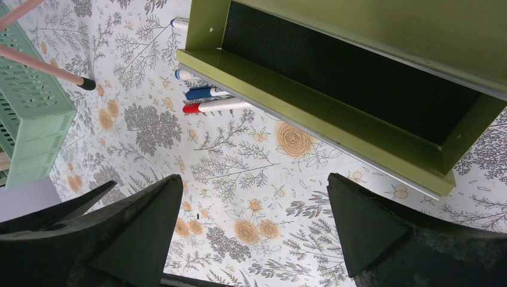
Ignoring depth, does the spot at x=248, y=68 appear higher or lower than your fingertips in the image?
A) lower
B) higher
B
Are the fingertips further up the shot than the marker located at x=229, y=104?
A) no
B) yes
A
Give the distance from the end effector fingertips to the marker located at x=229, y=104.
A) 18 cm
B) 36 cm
A
